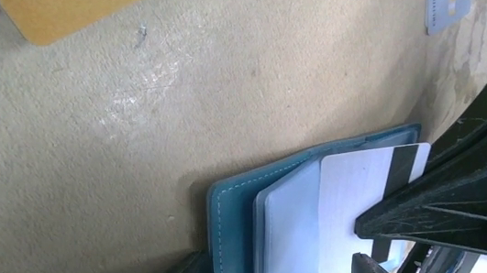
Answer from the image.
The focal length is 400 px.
Of the white credit card seen at (366,173) and the silver-white credit card seen at (444,16), how many sit further left in the photo than the silver-white credit card seen at (444,16): one or none?
=> One
With the camera held level facing south, which way from centre lies the white credit card seen at (366,173), west or east?
=> West
